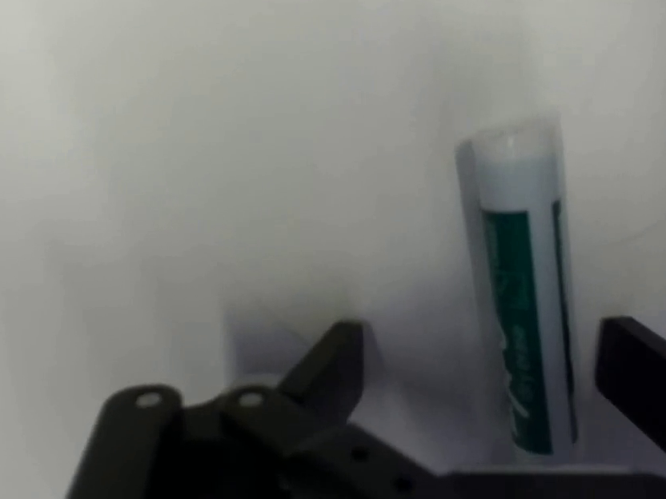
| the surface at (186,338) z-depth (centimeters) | 16.1 |
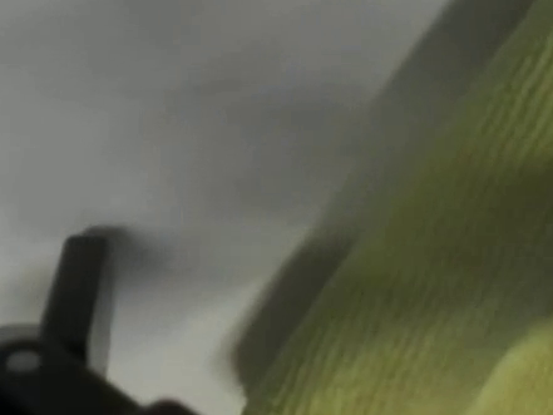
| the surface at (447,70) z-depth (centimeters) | 15.6 |
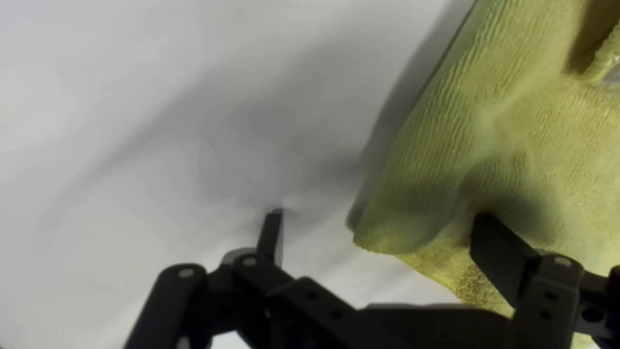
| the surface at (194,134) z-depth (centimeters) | 15.2 |
